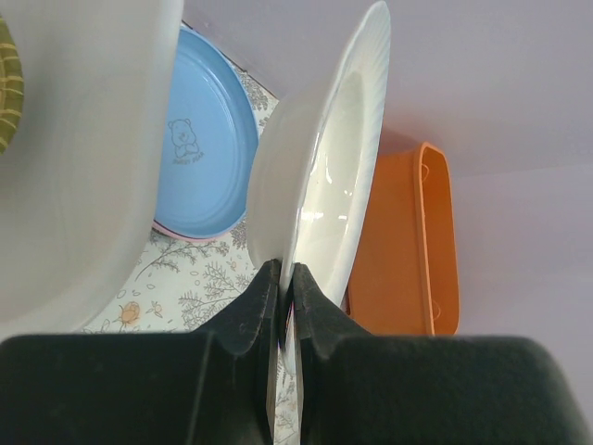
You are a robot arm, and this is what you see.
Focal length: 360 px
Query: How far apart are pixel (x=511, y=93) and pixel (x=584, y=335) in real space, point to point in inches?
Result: Close to 21.0 in.
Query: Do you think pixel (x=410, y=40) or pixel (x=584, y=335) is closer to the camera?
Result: Pixel (x=410, y=40) sits closer.
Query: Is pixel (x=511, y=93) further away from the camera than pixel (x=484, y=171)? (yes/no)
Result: No
